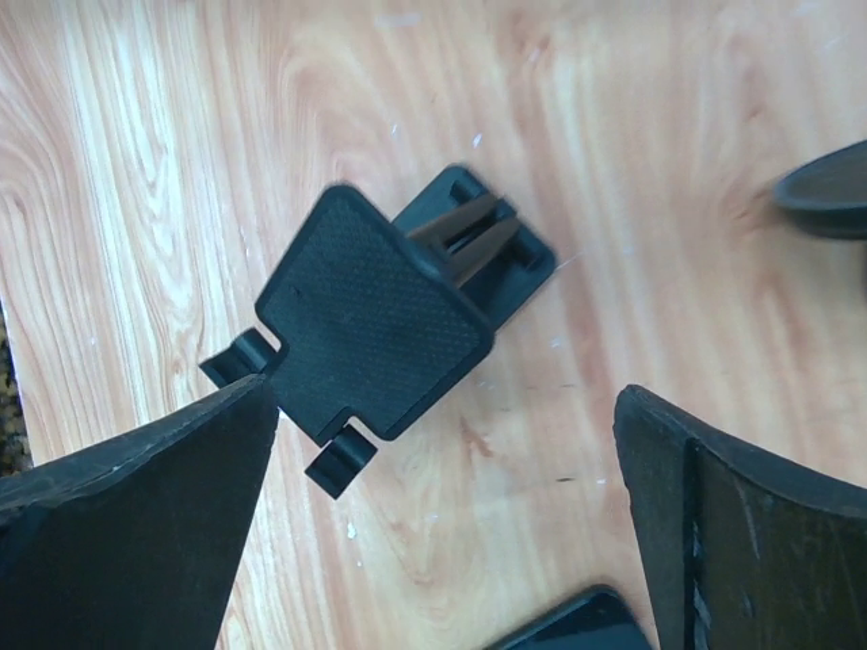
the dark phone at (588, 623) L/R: right
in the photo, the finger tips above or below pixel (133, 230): below
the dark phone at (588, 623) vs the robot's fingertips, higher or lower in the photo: lower
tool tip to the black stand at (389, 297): 1.6 inches
